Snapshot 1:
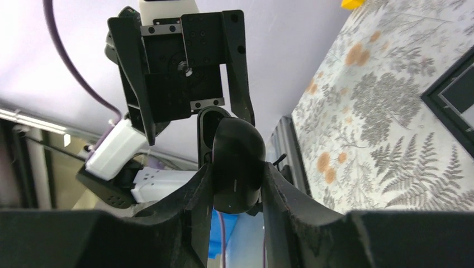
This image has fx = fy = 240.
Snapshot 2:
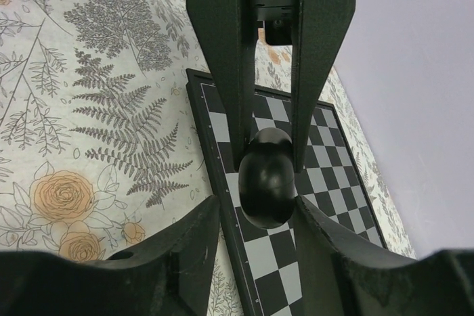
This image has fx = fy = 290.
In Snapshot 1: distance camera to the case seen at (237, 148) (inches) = 4.9
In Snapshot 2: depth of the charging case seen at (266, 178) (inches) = 4.9
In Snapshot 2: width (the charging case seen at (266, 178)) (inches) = 1.0
